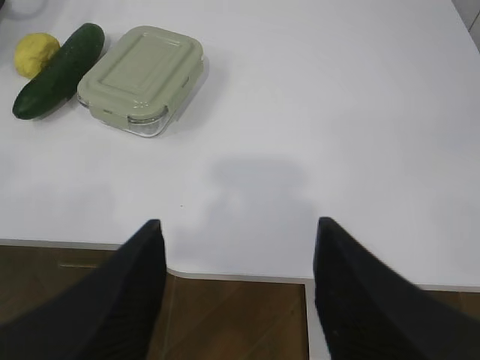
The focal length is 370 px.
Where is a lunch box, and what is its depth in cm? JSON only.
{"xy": [141, 79], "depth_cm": 39.9}
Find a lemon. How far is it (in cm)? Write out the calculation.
Pixel: (34, 55)
Edge pixels: (17, 71), (48, 33)
Span in the image = √((48 - 17)² + (71 - 33)²) = 49 px
True span ≈ 6.4 cm
Distance from the camera = focal length · true span / span in the image = 370 · 6.4 / 49 = 48.3 cm
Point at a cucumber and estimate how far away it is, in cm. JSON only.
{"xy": [59, 71], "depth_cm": 43.6}
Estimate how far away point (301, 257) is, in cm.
35.1
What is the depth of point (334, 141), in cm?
43.5
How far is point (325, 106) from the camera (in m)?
0.47
